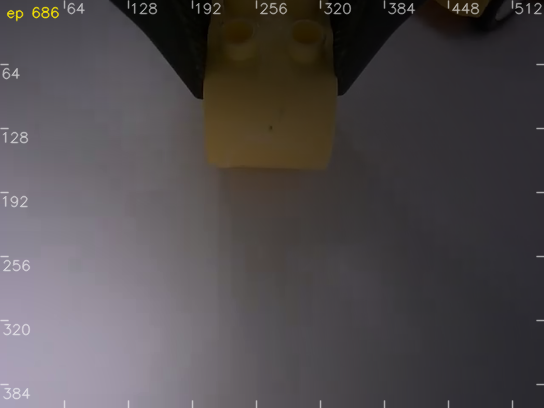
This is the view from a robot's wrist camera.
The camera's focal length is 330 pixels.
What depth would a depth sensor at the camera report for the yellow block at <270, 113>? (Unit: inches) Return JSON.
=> {"value_in": 3.1}
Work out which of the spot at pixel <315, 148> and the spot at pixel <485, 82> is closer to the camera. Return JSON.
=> {"value": "spot at pixel <315, 148>"}
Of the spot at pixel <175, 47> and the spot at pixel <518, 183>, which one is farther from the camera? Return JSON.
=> {"value": "spot at pixel <518, 183>"}
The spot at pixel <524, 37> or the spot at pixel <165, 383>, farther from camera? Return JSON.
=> {"value": "spot at pixel <524, 37>"}
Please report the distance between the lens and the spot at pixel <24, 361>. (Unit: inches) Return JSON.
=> {"value_in": 2.8}
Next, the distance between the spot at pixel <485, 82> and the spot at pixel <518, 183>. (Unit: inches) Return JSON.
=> {"value_in": 1.8}
